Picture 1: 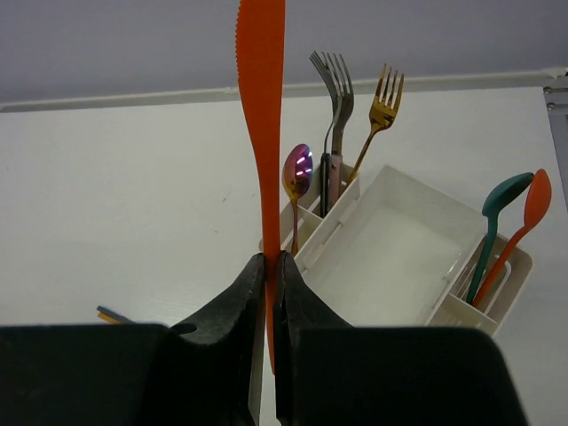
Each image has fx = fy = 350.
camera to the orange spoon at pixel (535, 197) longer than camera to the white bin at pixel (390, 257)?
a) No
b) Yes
a

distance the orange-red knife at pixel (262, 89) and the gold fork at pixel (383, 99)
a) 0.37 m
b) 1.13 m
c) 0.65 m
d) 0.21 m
d

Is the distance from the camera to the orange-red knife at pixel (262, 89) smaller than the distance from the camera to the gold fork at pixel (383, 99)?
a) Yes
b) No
a

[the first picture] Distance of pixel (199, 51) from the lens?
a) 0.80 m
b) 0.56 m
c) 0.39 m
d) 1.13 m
b

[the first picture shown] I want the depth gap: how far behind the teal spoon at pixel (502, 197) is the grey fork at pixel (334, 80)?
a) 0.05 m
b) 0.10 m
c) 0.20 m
a

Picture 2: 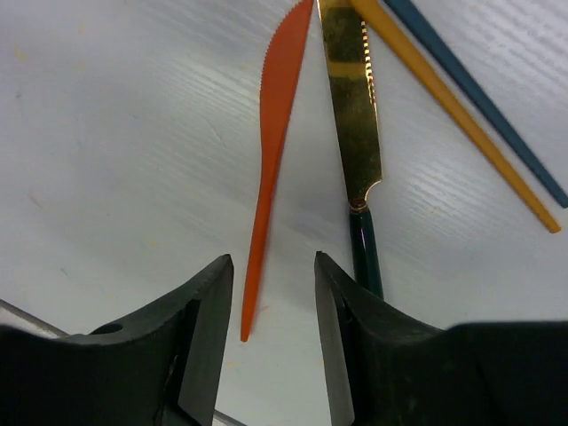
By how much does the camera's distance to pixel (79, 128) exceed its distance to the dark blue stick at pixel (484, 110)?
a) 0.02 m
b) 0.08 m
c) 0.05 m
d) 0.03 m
c

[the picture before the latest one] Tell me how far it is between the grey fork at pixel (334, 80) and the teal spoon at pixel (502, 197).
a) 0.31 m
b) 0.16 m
b

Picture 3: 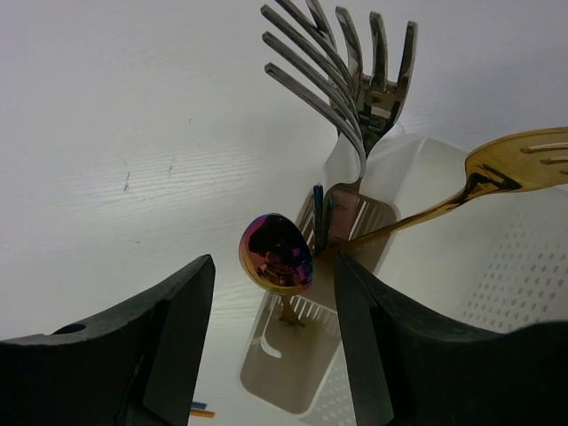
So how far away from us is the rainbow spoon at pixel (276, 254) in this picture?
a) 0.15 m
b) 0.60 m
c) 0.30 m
a

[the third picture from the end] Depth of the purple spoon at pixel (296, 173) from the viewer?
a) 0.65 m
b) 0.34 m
b

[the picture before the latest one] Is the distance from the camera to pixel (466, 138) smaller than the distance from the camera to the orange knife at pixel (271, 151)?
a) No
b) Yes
b

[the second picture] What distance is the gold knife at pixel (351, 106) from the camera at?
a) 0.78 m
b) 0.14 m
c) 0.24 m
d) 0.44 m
b

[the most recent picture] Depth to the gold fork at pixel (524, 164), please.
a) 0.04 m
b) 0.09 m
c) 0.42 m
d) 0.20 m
b

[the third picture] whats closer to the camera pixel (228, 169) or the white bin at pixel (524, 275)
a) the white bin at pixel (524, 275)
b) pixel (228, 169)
a

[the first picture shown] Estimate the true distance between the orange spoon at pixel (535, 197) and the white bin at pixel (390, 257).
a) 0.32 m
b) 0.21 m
b

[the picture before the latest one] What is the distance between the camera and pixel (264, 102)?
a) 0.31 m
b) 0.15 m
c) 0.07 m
b

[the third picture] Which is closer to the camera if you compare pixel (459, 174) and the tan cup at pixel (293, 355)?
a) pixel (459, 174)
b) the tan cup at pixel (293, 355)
b

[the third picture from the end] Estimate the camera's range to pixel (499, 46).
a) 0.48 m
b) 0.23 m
a

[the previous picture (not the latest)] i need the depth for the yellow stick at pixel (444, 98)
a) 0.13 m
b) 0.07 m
a

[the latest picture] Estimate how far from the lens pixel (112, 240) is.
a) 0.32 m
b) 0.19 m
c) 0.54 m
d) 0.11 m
a

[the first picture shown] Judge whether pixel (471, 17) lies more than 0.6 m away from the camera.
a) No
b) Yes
a

